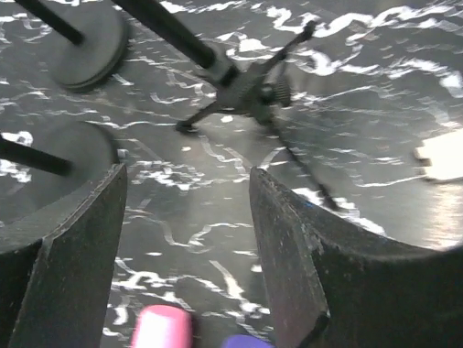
the pink microphone at (165,325) lateral offset: 2 cm left.
